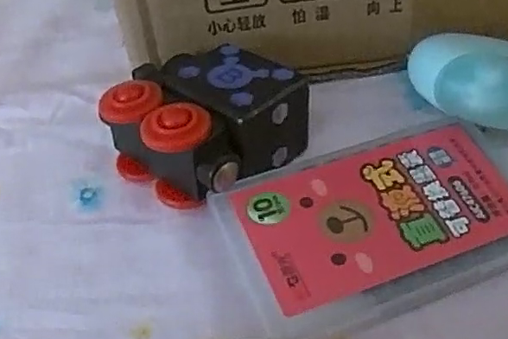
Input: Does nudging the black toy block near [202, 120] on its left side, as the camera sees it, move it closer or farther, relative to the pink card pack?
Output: closer
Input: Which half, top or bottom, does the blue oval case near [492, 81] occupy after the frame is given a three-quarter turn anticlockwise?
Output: bottom
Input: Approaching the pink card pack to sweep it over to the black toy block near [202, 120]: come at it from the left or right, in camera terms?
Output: right
